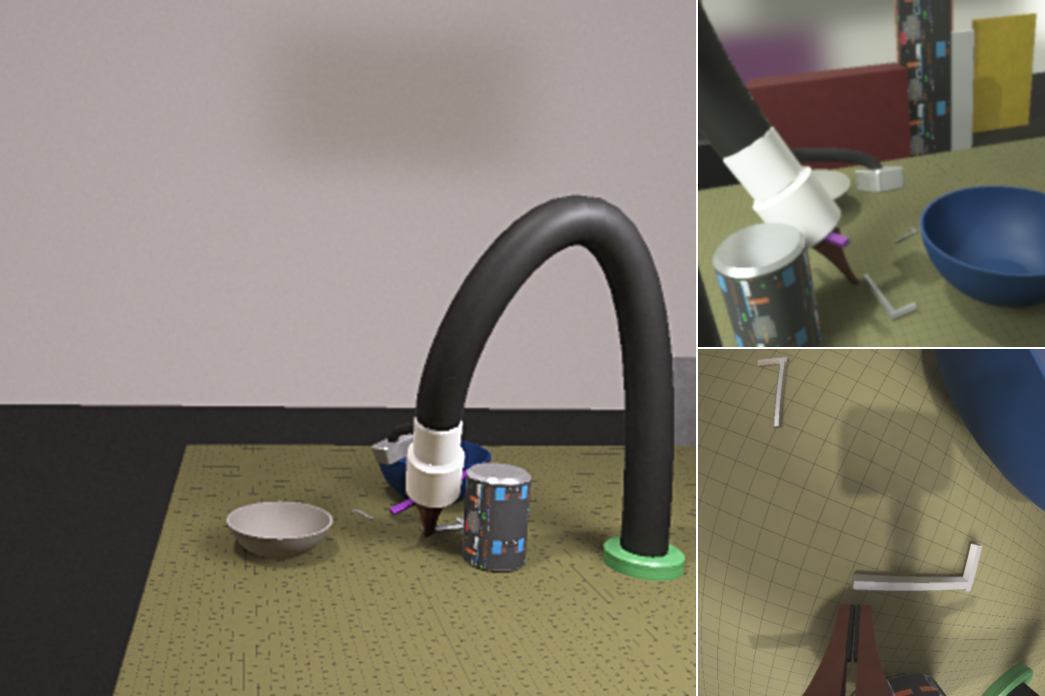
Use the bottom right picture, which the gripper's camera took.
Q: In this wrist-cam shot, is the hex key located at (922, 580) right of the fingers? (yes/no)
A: yes
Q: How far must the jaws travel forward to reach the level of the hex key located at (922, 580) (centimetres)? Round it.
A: 1 centimetre
